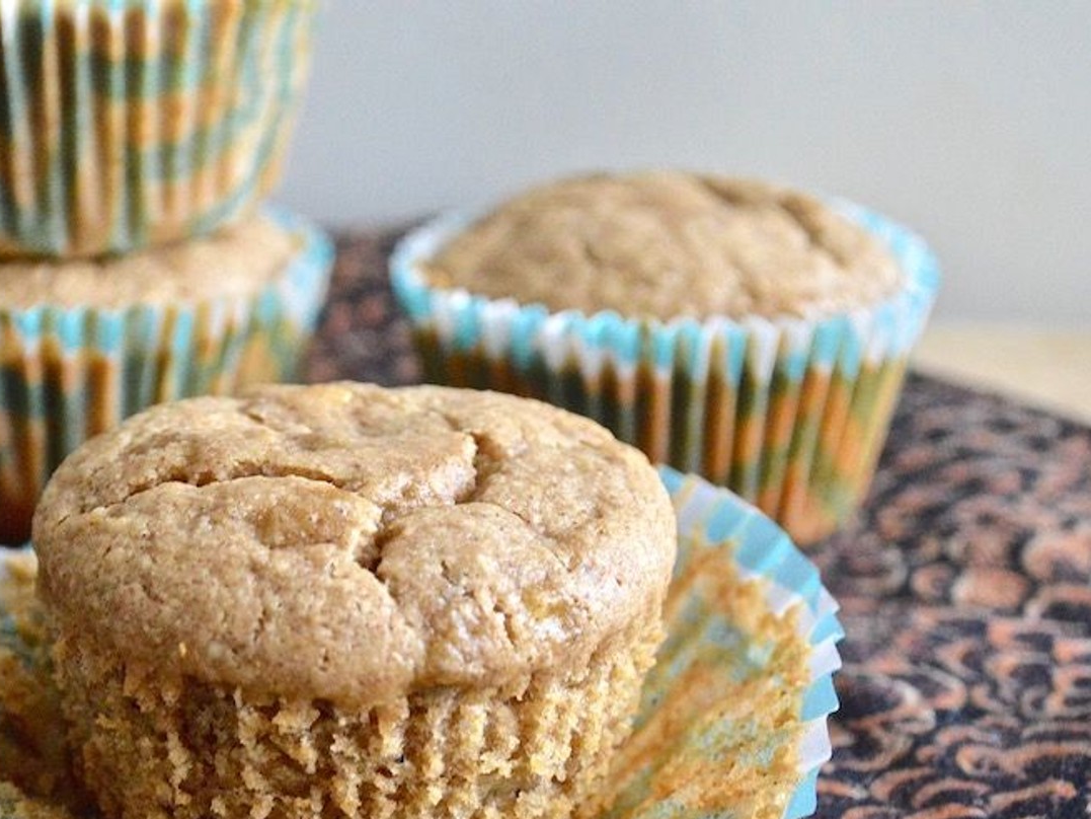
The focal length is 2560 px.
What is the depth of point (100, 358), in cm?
36.2
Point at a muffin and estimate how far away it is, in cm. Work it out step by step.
Position in the image: (353, 622)
Edges: (56, 657), (660, 594)
Size in the image = sqrt((660 - 56)^2 + (657 - 594)^2) = 607 px
Actual size: about 6.5 cm
Distance from the camera = focal length * actual size / size in the image = 2560 * 6.5 / 607 = 27.4 cm
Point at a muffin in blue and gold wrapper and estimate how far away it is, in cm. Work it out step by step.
Position in the image: (688, 325)
Edges: (392, 257), (902, 373)
Size in the image = sqrt((902 - 392)^2 + (373 - 257)^2) = 523 px
Actual size: about 7.5 cm
Distance from the camera = focal length * actual size / size in the image = 2560 * 7.5 / 523 = 36.7 cm
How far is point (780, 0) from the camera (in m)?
0.458
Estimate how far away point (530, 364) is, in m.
0.364
